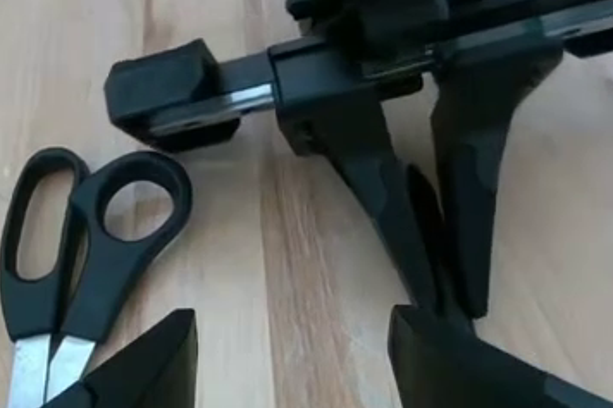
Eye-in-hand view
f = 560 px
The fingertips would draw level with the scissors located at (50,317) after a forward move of 0.066 metres.
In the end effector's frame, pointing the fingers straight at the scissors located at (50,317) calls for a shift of 0.072 metres left and 0.035 metres down.
